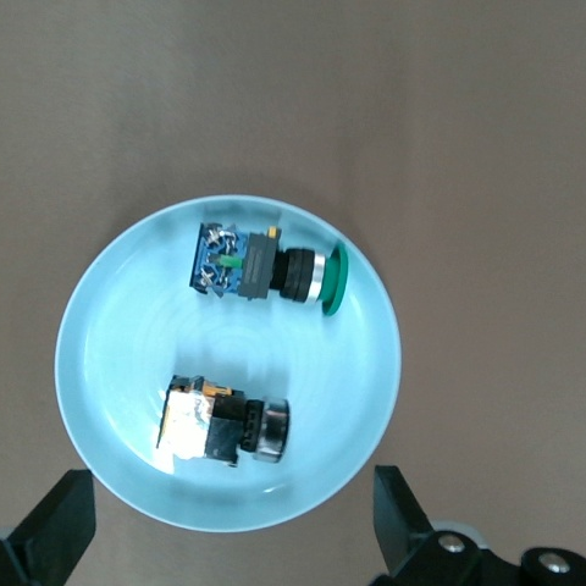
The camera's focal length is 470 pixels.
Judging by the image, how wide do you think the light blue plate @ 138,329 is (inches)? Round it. about 7in
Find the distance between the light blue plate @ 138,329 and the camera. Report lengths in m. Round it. about 0.26m
